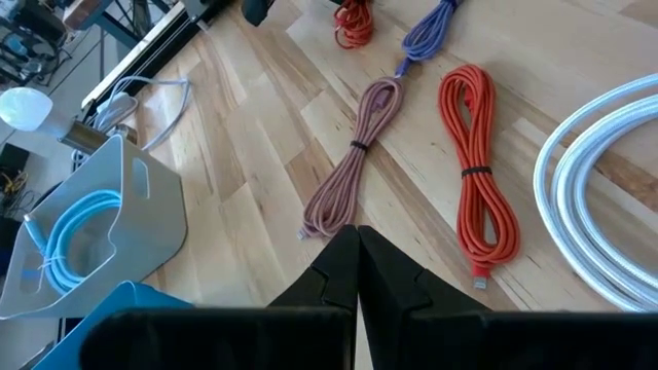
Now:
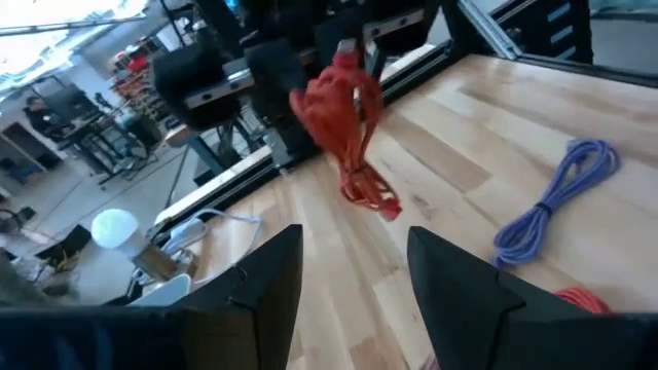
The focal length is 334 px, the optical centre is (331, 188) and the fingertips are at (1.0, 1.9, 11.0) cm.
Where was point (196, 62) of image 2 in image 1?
out of view
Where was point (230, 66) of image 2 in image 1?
out of view
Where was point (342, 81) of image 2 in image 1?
out of view
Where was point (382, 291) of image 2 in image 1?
[309, 112]
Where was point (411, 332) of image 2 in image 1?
[334, 138]
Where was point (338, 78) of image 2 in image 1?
out of view
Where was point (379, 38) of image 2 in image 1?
out of view
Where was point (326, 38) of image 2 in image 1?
out of view
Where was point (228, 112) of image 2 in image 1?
out of view
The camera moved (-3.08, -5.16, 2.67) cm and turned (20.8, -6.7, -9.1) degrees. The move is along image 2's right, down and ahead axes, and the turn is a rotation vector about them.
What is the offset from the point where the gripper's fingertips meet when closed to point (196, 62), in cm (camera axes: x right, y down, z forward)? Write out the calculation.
Match in image 1: out of view, so can't triangulate
Estimated depth ≈ 20.1 cm
Right of the camera = (x - centre x) * depth / focal length = (196 - 331) * 20.1 / 334 = -8.1 cm
Down from the camera = (y - centre y) * depth / focal length = (62 - 188) * 20.1 / 334 = -7.6 cm
Offset = (right, down, depth) - fingertips = (-8.1, -7.6, 20.1) - (1.0, 1.9, 11.0) = (-9.1, -9.5, 9.1) cm
If I closed now, would that point be between the fingertips? no
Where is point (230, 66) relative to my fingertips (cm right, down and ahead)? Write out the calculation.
Match in image 1: out of view, so can't triangulate
Estimated depth ≈ 22.0 cm
Right of the camera = (x - centre x) * depth / focal length = (230 - 331) * 22.0 / 334 = -6.7 cm
Down from the camera = (y - centre y) * depth / focal length = (66 - 188) * 22.0 / 334 = -8.0 cm
Offset = (right, down, depth) - fingertips = (-6.7, -8.0, 22.0) - (1.0, 1.9, 11.0) = (-7.7, -9.9, 11.0) cm
If I closed now, would that point be between the fingertips? no
